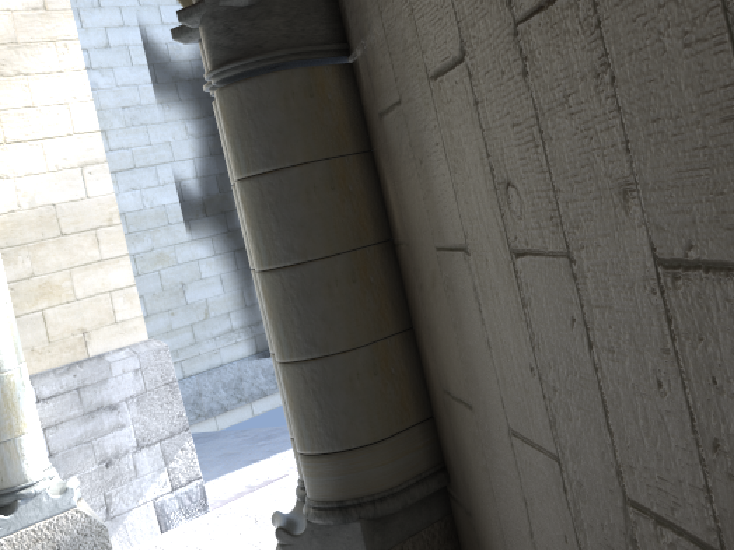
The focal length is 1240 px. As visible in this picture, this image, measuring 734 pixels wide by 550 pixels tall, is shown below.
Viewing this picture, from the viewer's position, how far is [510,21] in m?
1.76

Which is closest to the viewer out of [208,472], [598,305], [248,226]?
[598,305]

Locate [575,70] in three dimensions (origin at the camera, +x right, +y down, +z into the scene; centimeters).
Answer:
(25, -25, 155)

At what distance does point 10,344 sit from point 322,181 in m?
1.79

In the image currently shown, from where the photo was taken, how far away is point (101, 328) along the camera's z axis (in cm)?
510

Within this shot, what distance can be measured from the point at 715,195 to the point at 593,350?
1.77ft

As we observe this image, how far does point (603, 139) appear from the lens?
1509 mm

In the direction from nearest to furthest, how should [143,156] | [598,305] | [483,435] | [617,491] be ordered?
[598,305]
[617,491]
[483,435]
[143,156]

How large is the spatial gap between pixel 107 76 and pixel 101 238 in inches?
118

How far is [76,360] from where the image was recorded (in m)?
4.98

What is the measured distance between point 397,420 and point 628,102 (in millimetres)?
1788

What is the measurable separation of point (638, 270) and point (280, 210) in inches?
61.8

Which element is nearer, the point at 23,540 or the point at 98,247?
the point at 23,540

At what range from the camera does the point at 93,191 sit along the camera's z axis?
5.17 m

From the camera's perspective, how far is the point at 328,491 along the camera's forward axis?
303 centimetres

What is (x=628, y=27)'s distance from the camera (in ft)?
4.43

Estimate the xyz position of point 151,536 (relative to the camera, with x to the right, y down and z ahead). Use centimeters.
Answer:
(-89, 109, 512)

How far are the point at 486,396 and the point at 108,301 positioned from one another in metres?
2.95

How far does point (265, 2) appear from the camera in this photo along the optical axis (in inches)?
116

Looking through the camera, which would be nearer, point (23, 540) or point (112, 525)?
point (23, 540)

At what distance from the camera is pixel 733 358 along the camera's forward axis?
4.26 feet

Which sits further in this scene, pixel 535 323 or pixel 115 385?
pixel 115 385

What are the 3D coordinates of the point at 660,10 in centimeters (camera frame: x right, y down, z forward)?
(29, -26, 126)
